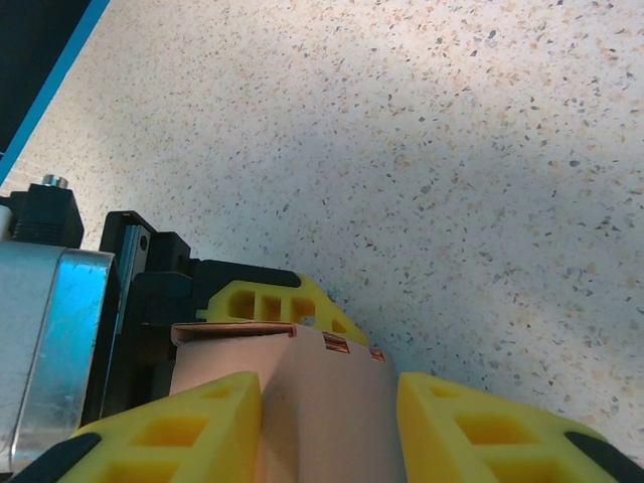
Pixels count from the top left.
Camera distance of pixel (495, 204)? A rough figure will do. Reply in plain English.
The range from the camera to pixel (495, 204) is 176 mm.

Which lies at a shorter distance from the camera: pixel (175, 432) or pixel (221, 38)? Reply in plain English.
Of the two, pixel (175, 432) and pixel (221, 38), the one nearest the camera is pixel (175, 432).

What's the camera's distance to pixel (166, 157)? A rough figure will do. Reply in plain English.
The camera sees pixel (166, 157) at a depth of 316 mm.

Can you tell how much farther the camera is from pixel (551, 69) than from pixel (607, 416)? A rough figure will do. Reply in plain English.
The extra depth of pixel (551, 69) over pixel (607, 416) is 36 mm.

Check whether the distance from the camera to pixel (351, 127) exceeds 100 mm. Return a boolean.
True

